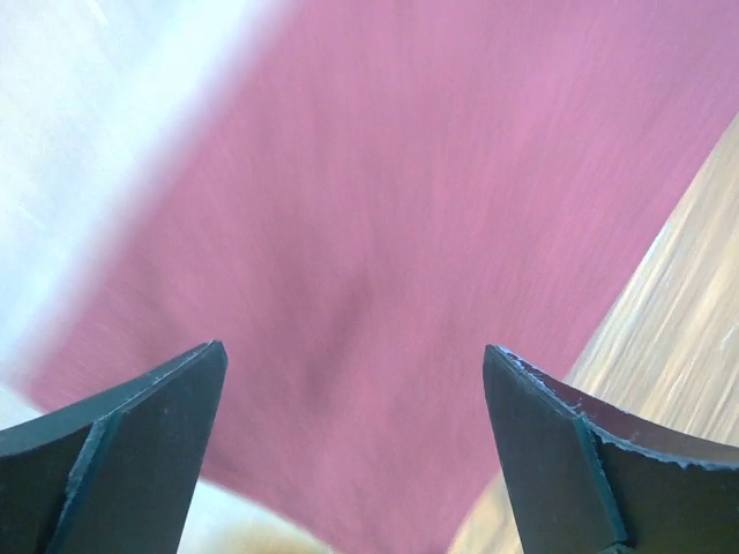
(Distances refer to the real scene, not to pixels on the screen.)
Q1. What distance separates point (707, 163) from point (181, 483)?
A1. approx 346 mm

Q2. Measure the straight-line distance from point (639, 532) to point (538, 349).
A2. approx 223 mm

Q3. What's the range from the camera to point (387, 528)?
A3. 266 mm from the camera.

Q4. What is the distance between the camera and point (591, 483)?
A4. It's about 76 mm away.

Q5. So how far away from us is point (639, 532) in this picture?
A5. About 63 mm.

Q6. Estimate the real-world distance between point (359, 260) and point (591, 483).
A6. About 195 mm.

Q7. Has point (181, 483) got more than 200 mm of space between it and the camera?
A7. No

